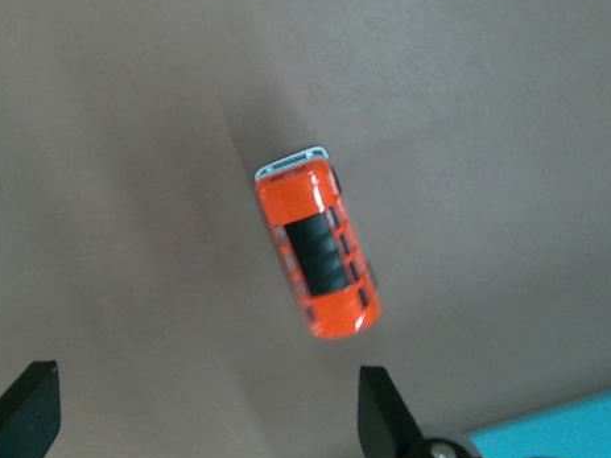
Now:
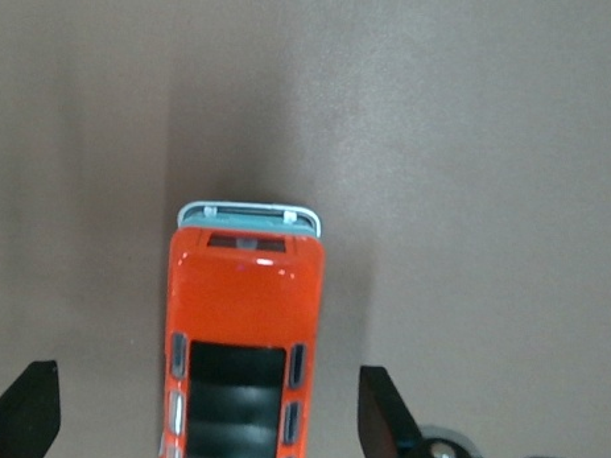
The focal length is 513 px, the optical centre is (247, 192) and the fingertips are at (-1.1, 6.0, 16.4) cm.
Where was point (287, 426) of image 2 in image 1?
[342, 247]
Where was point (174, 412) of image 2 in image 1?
[290, 262]
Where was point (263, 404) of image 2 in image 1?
[327, 241]
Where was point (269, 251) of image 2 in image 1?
[300, 172]
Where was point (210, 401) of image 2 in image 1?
[303, 249]
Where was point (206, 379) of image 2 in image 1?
[297, 240]
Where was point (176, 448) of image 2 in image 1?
[299, 279]
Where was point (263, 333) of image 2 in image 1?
[312, 208]
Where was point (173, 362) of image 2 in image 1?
[279, 239]
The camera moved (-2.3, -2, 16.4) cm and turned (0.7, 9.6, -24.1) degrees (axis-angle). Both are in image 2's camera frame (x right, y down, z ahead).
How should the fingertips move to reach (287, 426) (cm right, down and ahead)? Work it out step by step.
Match in image 1: (342, 247)
Lens distortion: small
With the camera's turn undone = (342, 247) rotated by (-0.7, -9.6, 24.1) degrees = (226, 268)
Parallax in y = 268 - 426 = -158 px
Pixels from centre = 268 - 192 = 76 px
Depth = (focal length * move down - pixels from centre * move ahead) / parallax = (513 * (-2) - 76 * 16.4) / (-158) = (-1026 - 1246.4) / (-158) = -2272.4 / (-158) = 14.4 cm
Right of the camera = (x - centre x) * depth / focal length = (287 - 247) * 14.4 / 513 = 1.1 cm
Down from the camera = (y - centre y) * depth / focal length = (426 - 192) * 14.4 / 513 = 6.6 cm
Offset = (right, down, depth) - fingertips = (1.1, 6.6, 14.4) - (-1.1, 6.0, 16.4) = (2.2, 0.6, -2.0) cm
Between the fingers? maybe
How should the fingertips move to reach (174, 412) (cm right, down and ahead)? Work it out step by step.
Match in image 1: (290, 262)
Lens distortion: small
With the camera's turn undone = (290, 262) rotated by (-0.7, -9.6, 24.1) degrees = (172, 262)
Parallax in y = 262 - 412 = -150 px
Pixels from centre = 262 - 192 = 70 px
Depth = (focal length * move down - pixels from centre * move ahead) / parallax = (513 * (-2) - 70 * 16.4) / (-150) = (-1026 - 1148) / (-150) = -2174 / (-150) = 14.5 cm
Right of the camera = (x - centre x) * depth / focal length = (174 - 247) * 14.5 / 513 = -2.1 cm
Down from the camera = (y - centre y) * depth / focal length = (412 - 192) * 14.5 / 513 = 6.2 cm
Offset = (right, down, depth) - fingertips = (-2.1, 6.2, 14.5) - (-1.1, 6.0, 16.4) = (-1.0, 0.2, -1.9) cm
Between the fingers? yes
